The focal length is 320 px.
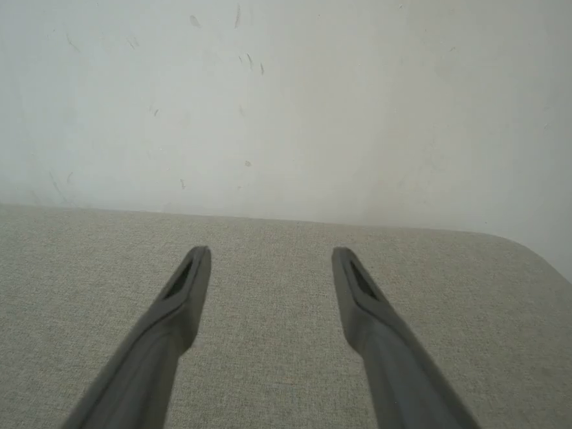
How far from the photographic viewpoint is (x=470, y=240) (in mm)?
453

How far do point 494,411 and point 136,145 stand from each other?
1.919 ft

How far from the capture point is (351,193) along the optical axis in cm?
56.6

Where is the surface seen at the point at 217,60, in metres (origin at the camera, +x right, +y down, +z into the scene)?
(-0.102, -0.230, 0.470)

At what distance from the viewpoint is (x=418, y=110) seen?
1.600 ft

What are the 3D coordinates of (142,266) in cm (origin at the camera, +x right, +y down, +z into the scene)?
(-15.8, 5.7, 34.2)

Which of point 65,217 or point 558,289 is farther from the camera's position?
point 65,217

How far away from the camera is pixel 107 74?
49.1 cm

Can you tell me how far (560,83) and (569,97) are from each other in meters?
0.028

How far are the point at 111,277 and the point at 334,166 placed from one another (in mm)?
372

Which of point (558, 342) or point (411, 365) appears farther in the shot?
point (558, 342)

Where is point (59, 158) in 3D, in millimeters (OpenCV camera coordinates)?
(-425, -104, 574)

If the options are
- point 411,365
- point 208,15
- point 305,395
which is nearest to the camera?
point 411,365

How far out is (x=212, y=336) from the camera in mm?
267

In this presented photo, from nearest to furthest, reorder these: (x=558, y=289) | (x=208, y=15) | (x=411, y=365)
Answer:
(x=411, y=365) < (x=558, y=289) < (x=208, y=15)

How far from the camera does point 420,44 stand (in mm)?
444

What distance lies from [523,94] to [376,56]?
222 millimetres

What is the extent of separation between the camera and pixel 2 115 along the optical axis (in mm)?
536

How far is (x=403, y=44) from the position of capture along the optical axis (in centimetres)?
44.5

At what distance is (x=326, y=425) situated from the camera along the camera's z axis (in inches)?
8.42

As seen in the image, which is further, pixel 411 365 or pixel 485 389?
pixel 485 389

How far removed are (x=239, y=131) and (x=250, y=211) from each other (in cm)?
15.4

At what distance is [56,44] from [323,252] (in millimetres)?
516
